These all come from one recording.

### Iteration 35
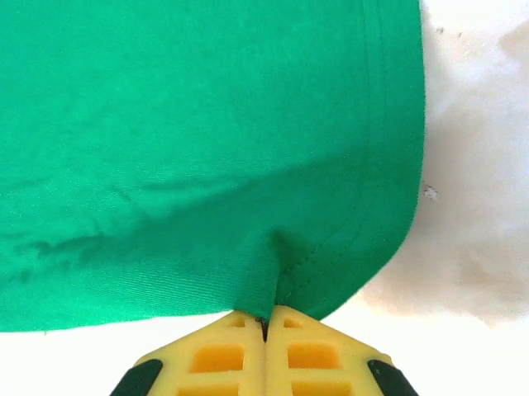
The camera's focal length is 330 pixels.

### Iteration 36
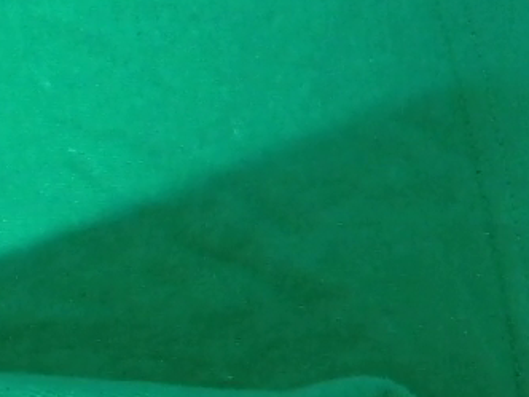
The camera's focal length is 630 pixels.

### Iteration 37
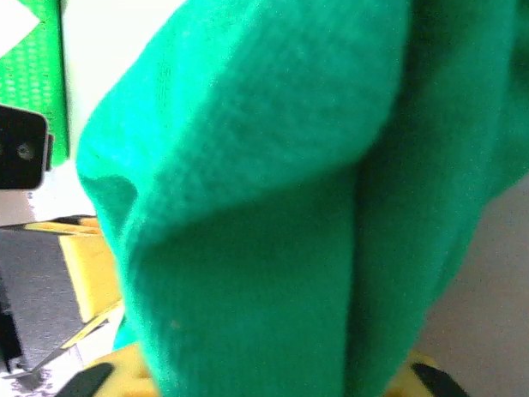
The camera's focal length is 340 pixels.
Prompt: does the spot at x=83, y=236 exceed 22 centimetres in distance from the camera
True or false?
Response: False

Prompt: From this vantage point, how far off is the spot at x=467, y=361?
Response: 7.0 centimetres

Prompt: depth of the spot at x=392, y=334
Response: 6.4 centimetres

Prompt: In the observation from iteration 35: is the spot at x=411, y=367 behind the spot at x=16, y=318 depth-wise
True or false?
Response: False

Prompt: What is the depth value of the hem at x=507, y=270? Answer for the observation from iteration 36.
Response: 14.1 centimetres

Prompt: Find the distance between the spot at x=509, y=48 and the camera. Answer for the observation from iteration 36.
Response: 14.5 centimetres

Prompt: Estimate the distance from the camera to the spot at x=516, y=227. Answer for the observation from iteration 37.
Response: 6.2 centimetres

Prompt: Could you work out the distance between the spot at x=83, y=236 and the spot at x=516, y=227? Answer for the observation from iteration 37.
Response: 13.6 centimetres

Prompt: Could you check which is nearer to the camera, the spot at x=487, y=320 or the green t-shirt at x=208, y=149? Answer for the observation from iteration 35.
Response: The spot at x=487, y=320

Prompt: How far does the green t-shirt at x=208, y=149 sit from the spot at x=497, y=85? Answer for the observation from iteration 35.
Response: 11.6 centimetres

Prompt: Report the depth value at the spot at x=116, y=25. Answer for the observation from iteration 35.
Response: 17.7 centimetres

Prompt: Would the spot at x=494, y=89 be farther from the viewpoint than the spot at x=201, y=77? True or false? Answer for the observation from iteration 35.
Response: False

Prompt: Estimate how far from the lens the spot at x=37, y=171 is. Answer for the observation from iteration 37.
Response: 18.7 centimetres

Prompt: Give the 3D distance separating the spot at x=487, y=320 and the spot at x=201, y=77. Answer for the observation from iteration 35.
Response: 15.5 centimetres

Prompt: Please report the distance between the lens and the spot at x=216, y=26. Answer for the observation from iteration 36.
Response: 16.9 centimetres

